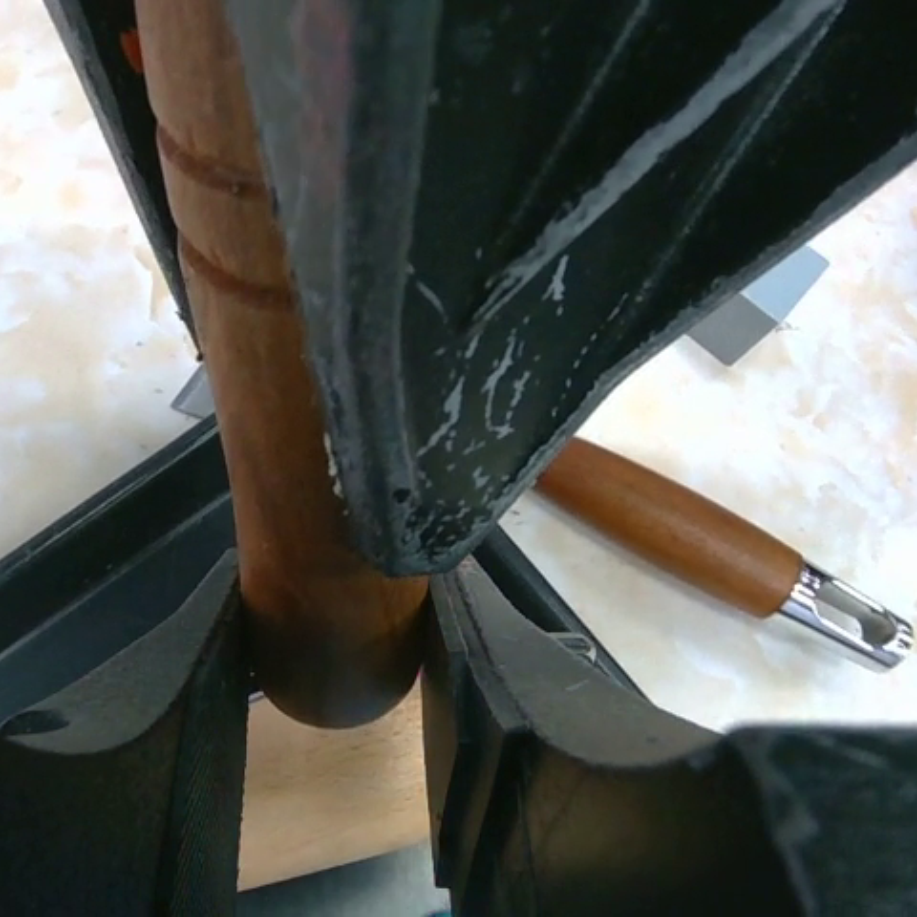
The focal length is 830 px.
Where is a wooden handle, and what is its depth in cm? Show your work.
Position in the image: (648, 511)
Endpoints: (650, 562), (689, 490)
Apparent size = √((689 − 650)² + (562 − 490)²) = 82 px
Real size ≈ 2.4 cm
Distance from the camera = focal length × real size ÷ apparent size = 830 × 2.4 ÷ 82 = 24.3 cm
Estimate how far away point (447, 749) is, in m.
0.116
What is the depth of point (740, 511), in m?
0.268
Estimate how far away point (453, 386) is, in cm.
6.5
